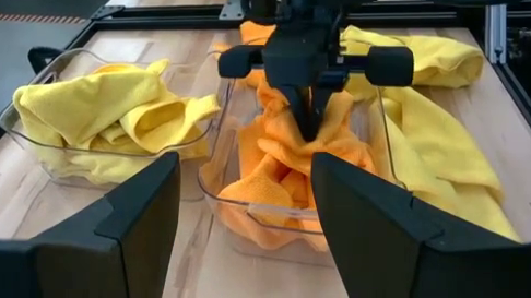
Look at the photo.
What's the spacing between the jaw tips and the yellow towel located at (110, 111), in inches? Leave out the unit.
12.9
